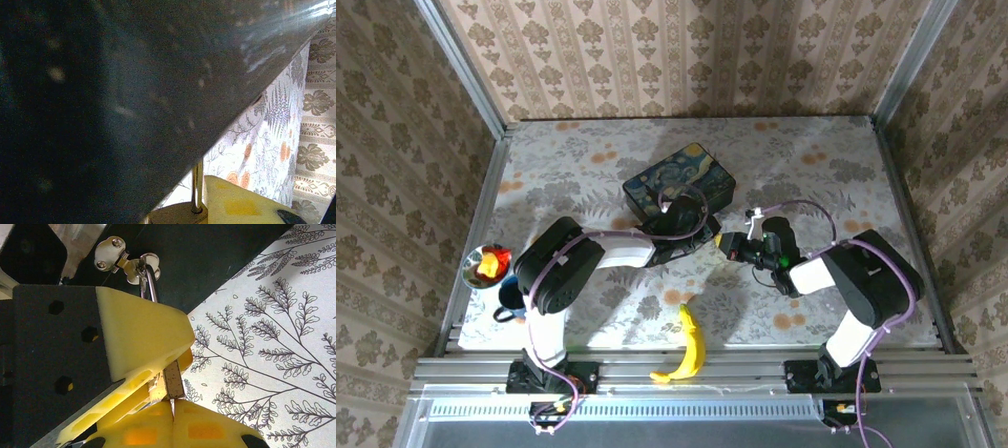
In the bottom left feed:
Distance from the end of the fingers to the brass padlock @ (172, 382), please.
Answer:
0.6 in
